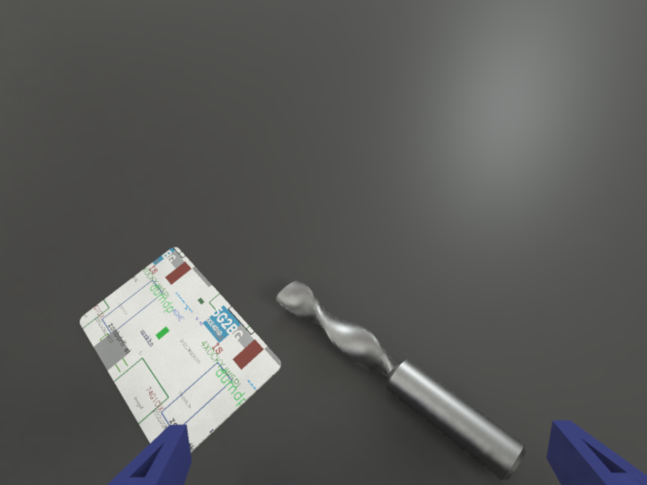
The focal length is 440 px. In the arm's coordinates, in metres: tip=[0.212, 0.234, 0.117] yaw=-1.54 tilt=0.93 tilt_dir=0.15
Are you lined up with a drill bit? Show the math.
Drill bit: at (413, 387)
Going straight down, the gripper lands at: (377, 459)
Offset right in the picture ≈ 0.014 m
Offset up in the picture ≈ 0.020 m
Picture right, in the arm's axes = (cos(yaw), sin(yaw)) = (cos(-1.54), sin(-1.54)) = (0.031, -1.000)
Picture up, in the arm's axes = (-sin(yaw), cos(yaw)) = (1.000, 0.031)
Move = offset right × picture right + offset up × picture up = 0.014 × (0.031, -1.000) + 0.020 × (1.000, 0.031) = (0.020, -0.013) m
New position = tip + move = (0.212, 0.234) + (0.020, -0.013) = (0.232, 0.221) m
Length of the move = √(0.020² + (-0.013)²) = 0.024 m
Lined up (within 0.02 m)? 0.024 ≥ 0.02, so no
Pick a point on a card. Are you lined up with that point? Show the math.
Card: at (178, 348)
Going straight down, the gripper lands at: (377, 459)
Offset right in the picture ≈ -0.079 m
Offset up in the picture ≈ 0.044 m
Picture right, in the arm's axes = (cos(yaw), sin(yaw)) = (cos(-1.54), sin(-1.54)) = (0.031, -1.000)
Picture up, in the arm's axes = (-sin(yaw), cos(yaw)) = (1.000, 0.031)
Move = offset right × picture right + offset up × picture up = -0.079 × (0.031, -1.000) + 0.044 × (1.000, 0.031) = (0.042, 0.080) m
New position = tip + move = (0.212, 0.234) + (0.042, 0.080) = (0.254, 0.314) m
Length of the move = √(0.042² + 0.080²) = 0.090 m
Lined up (within 0.02 m)? 0.090 ≥ 0.02, so no
